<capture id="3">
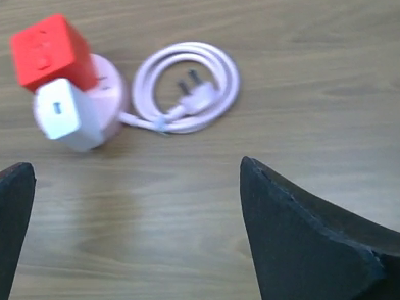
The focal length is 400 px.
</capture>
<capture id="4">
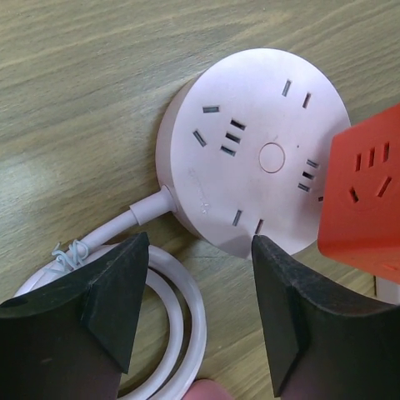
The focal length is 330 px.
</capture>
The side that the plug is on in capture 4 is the right.
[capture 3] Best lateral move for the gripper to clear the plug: right.
